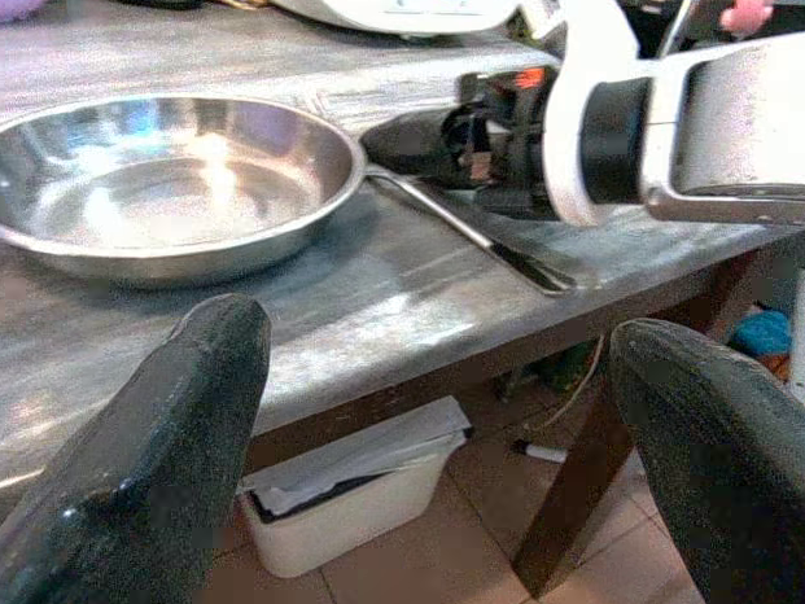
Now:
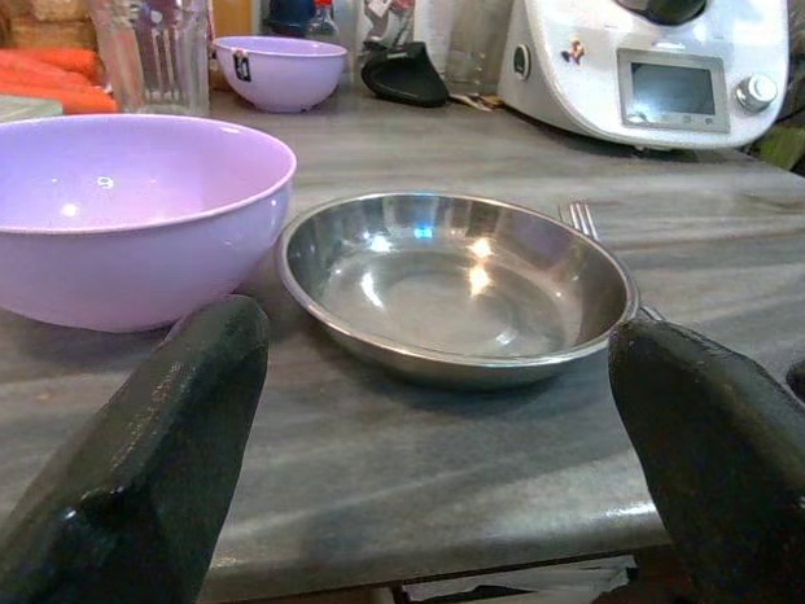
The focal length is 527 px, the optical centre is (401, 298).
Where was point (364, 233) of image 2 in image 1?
[77, 151]
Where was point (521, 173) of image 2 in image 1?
[282, 71]
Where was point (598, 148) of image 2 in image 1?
[367, 40]
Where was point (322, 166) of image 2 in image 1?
[40, 83]
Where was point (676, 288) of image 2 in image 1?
hidden
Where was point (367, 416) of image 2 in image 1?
[89, 333]
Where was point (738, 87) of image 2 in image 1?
out of view
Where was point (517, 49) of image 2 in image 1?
out of view
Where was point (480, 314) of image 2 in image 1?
[224, 211]
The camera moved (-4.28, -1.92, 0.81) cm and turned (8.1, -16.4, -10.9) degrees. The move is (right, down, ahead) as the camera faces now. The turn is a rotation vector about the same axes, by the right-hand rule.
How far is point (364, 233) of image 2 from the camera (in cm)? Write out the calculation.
Match in image 1: (77, 151)
Lens distortion: small
Without the rotation = (77, 151) rotated by (-8.1, 16.4, 10.9) degrees = (285, 204)
Shift in x = 285 - 364 = -79 px
Pixels from centre = 285 - 401 = -116 px
Depth = (focal length · move right - pixels from centre · move ahead) / shift = (527 · (-4.28) - (-116) · 0.81) / (-79) = (-2255.56 - (-93.96)) / (-79) = -2161.6 / (-79) = 27.4 cm
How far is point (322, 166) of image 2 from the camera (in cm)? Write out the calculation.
Match in image 1: (40, 83)
Lens distortion: small
Without the rotation = (40, 83) rotated by (-8.1, 16.4, 10.9) degrees = (271, 146)
Shift in x = 271 - 322 = -51 px
Pixels from centre = 271 - 401 = -130 px
Depth = (focal length · move right - pixels from centre · move ahead) / shift = (527 · (-4.28) - (-130) · 0.81) / (-51) = (-2255.56 - (-105.3)) / (-51) = -2150.26 / (-51) = 42.2 cm
